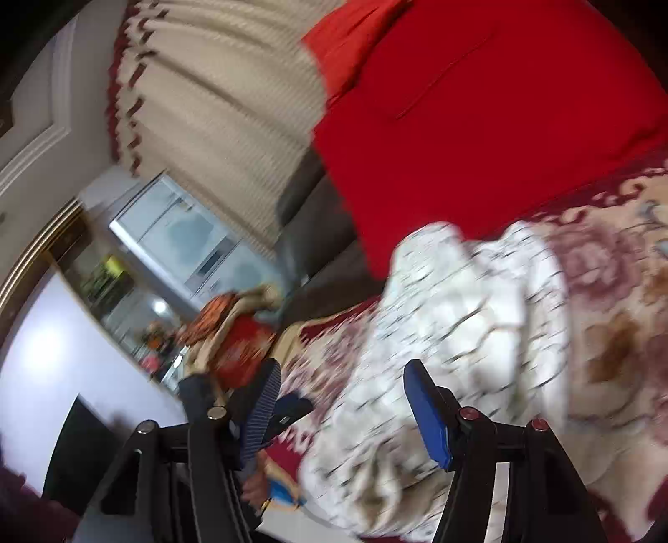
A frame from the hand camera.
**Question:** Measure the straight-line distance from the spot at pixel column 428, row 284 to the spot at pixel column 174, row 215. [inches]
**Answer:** Around 60.3 in, point to point.

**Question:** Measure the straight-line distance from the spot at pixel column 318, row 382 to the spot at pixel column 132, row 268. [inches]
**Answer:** Around 61.8 in, point to point.

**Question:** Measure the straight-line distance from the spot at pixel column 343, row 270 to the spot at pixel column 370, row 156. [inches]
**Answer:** Around 13.4 in, point to point.

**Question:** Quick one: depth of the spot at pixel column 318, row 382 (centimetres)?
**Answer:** 56.9 cm from the camera.

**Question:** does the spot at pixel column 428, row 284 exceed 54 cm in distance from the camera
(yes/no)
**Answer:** no

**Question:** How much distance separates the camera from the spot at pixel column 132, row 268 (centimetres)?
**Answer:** Its depth is about 131.9 cm.

